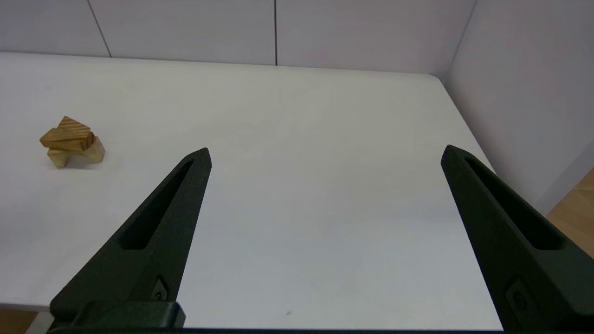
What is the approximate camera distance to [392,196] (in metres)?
0.384

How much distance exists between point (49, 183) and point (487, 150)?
0.636 m

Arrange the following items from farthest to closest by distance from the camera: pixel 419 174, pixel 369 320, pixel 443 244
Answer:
pixel 419 174 → pixel 443 244 → pixel 369 320

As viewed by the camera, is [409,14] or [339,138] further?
[409,14]

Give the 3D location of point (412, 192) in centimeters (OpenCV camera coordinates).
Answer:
(15.0, 3.3, 39.1)

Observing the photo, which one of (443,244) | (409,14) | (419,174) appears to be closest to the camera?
(443,244)

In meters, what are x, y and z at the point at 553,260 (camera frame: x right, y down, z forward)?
(0.061, 0.022, 0.071)

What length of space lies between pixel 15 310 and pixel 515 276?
15.23 inches

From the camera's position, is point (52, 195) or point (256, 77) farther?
point (256, 77)

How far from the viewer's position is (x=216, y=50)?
626mm

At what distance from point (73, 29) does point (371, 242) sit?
2.352 feet

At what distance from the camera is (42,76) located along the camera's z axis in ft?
2.036

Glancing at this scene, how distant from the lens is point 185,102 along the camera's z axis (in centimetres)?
55.0

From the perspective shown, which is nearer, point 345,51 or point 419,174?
point 419,174

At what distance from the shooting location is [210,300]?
27.9 centimetres

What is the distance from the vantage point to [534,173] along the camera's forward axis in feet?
1.240

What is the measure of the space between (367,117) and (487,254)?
45.8cm

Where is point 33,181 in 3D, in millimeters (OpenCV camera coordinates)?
(-346, 18, 390)

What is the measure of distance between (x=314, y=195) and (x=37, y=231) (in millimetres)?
317

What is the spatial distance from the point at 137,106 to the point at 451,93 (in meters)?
0.611

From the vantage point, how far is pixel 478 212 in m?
0.095

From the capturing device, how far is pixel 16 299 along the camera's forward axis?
276mm

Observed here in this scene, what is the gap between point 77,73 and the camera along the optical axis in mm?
631
